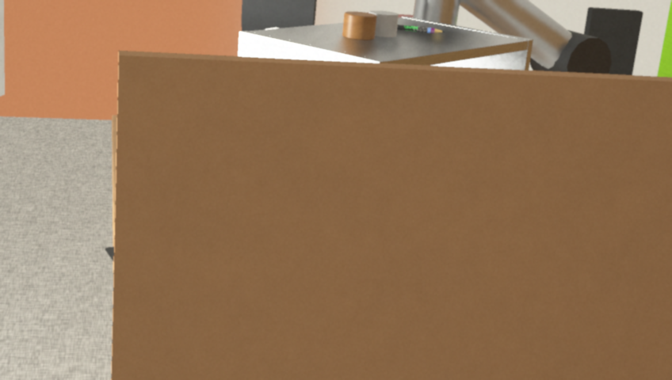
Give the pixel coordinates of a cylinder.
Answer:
[386,23]

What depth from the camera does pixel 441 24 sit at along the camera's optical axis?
150.2 cm

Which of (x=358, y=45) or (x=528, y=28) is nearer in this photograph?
(x=358, y=45)

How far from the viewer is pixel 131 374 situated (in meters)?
0.818

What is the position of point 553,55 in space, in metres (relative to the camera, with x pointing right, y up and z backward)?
(0.397, 0.245, -1.842)

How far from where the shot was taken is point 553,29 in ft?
6.002

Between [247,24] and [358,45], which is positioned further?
[247,24]

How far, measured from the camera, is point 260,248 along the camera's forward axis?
807mm

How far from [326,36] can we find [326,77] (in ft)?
1.763

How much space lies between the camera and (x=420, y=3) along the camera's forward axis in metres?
1.771

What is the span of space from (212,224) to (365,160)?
131 mm

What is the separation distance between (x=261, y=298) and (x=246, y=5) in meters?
0.877

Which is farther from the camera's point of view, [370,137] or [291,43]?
[291,43]

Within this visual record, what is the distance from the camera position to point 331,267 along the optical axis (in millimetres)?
826

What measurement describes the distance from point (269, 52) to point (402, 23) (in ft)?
1.005

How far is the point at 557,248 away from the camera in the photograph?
86.5cm

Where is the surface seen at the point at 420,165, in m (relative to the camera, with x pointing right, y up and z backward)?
(0.068, 0.019, -0.814)

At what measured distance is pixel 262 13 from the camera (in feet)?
5.281
